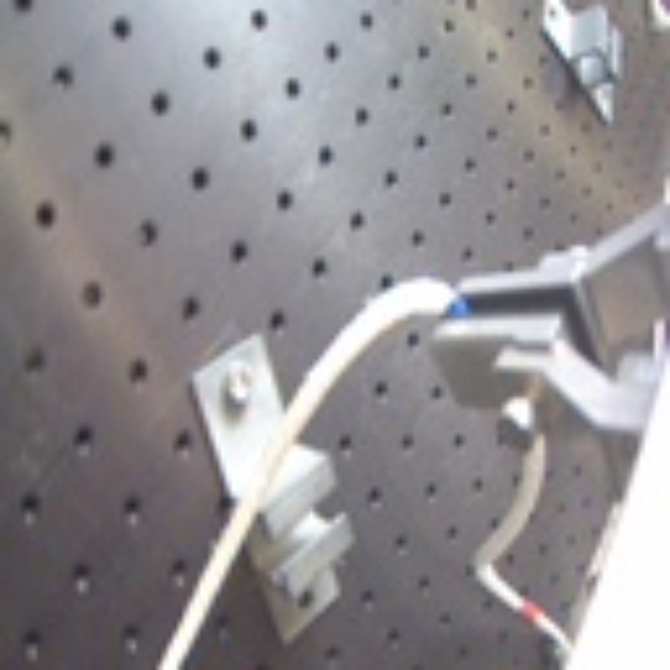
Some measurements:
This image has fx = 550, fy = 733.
Please report the distance between the lens and the surface at x=458, y=39. [inches] Digits only.

10.3

How far into the scene is the surface at x=348, y=96, counting from the camera in inches? Digits only.

8.7

Tell which is farther away: the surface at x=185, y=60 or the surface at x=442, y=646.

surface at x=442, y=646

Give me the range from the camera to the surface at x=494, y=206. [inches] Digits only.

10.9

Check whether the distance from the camera to the surface at x=149, y=201 is below 10 inches. Yes or no?

Yes

I'd like the distance from the camera to the surface at x=253, y=573. [inches] Digits only.

7.8

